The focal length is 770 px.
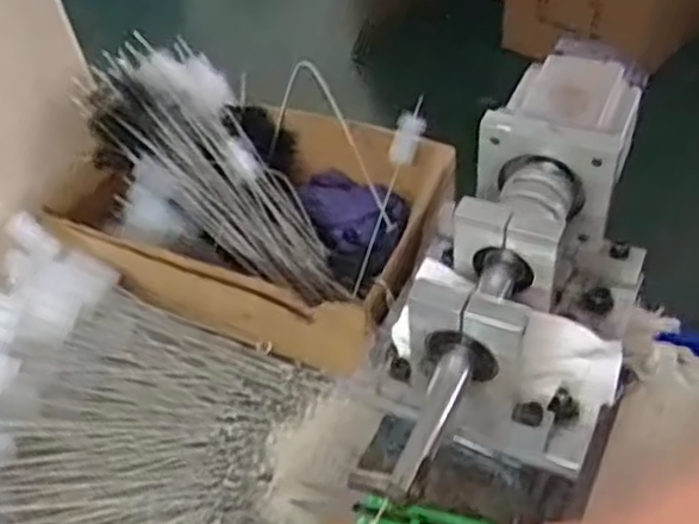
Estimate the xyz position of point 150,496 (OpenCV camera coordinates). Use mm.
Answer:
(-128, 150, 495)

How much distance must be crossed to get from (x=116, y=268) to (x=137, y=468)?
154 millimetres

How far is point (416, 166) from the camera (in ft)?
2.075

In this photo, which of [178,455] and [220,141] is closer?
[178,455]

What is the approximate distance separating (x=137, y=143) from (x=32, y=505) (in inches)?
11.08

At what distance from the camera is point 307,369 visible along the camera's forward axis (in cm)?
56.9

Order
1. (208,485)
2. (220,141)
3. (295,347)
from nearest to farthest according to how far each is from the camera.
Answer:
(208,485) < (295,347) < (220,141)

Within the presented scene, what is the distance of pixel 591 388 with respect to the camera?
457 millimetres

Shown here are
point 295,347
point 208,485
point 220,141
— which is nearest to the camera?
point 208,485

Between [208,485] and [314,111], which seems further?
[314,111]

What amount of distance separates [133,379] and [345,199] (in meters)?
0.227

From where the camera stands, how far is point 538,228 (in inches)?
16.71

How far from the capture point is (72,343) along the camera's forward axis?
1.774ft

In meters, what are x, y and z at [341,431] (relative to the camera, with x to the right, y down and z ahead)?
(-0.006, 0.122, 0.552)

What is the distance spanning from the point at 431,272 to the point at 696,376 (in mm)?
226

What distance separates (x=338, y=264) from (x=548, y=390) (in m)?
0.209

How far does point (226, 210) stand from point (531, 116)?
25.0cm

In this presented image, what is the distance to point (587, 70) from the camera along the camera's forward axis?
52.0 cm

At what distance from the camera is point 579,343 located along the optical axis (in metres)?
0.446

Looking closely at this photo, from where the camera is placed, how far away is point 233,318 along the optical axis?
0.568 meters

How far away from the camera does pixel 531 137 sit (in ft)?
1.543

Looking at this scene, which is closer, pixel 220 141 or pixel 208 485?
pixel 208 485

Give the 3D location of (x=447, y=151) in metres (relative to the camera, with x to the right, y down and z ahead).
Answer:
(0.077, -0.086, 0.603)
